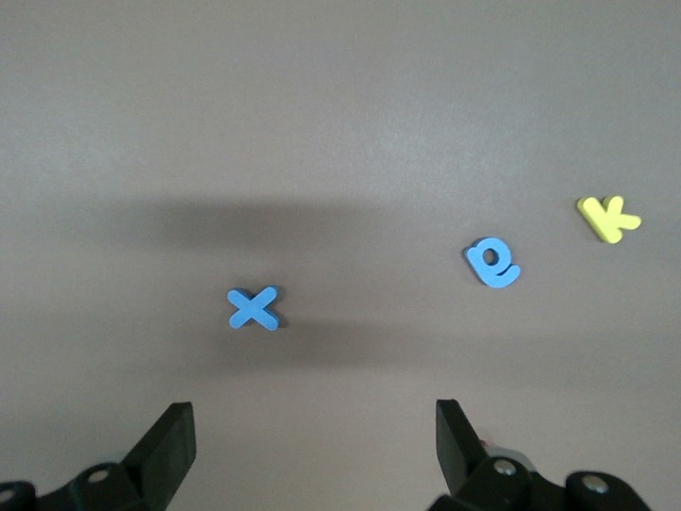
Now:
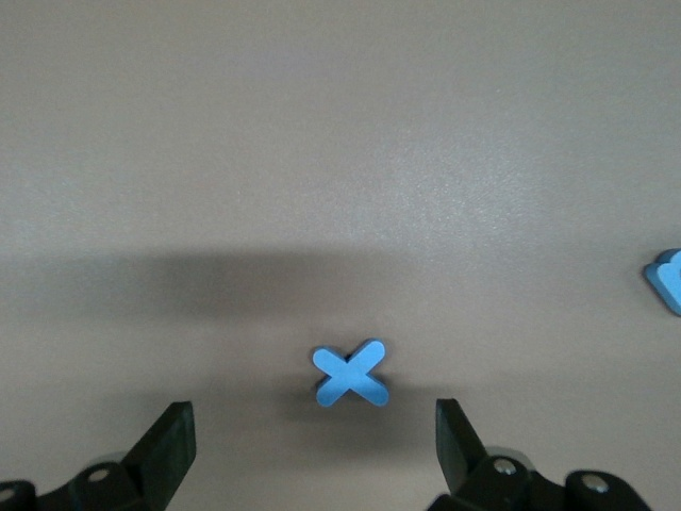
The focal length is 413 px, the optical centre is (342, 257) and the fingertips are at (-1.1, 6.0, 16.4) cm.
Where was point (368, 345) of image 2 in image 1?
[265, 289]
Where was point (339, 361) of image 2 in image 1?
[245, 299]
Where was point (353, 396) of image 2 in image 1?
[253, 322]
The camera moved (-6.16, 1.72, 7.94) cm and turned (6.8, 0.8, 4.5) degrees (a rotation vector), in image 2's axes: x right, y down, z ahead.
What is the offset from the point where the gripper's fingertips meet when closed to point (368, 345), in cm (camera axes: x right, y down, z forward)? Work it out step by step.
Same point in image 1: (265, 289)
Lens distortion: small
Corrected for the turn = (265, 289) rotated by (-6.8, -0.8, -4.5) degrees = (262, 345)
Shift in x = 262 - 368 = -106 px
Pixels from centre = 262 - 342 = -80 px
Depth = (focal length × move right - pixels from centre × move ahead) / shift = (413 × (-6.16) - (-80) × 7.94) / (-106) = (-2544.08 - (-635.2)) / (-106) = -1908.88 / (-106) = 18.0 cm
Right of the camera = (x - centre x) × depth / focal length = (368 - 342) × 18.0 / 413 = 1.1 cm
Down from the camera = (y - centre y) × depth / focal length = (345 - 257) × 18.0 / 413 = 3.8 cm
From the fingertips = (right, down, depth) - fingertips = (1.1, 3.8, 18.0) - (-1.1, 6.0, 16.4) = (2.2, -2.2, 1.6) cm
If I closed now, would that point be between the fingertips? no
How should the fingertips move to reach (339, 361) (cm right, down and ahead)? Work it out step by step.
Same point in image 1: (245, 299)
Lens distortion: small
Corrected for the turn = (245, 299) rotated by (-6.8, -0.8, -4.5) degrees = (242, 358)
Shift in x = 242 - 339 = -97 px
Pixels from centre = 242 - 342 = -100 px
Depth = (focal length × move right - pixels from centre × move ahead) / shift = (413 × (-6.16) - (-100) × 7.94) / (-97) = (-2544.08 - (-794)) / (-97) = -1750.08 / (-97) = 18.0 cm
Right of the camera = (x - centre x) × depth / focal length = (339 - 342) × 18.0 / 413 = -0.1 cm
Down from the camera = (y - centre y) × depth / focal length = (361 - 257) × 18.0 / 413 = 4.5 cm
From the fingertips = (right, down, depth) - fingertips = (-0.1, 4.5, 18.0) - (-1.1, 6.0, 16.4) = (1.0, -1.5, 1.6) cm
If I closed now, would that point be between the fingertips? no
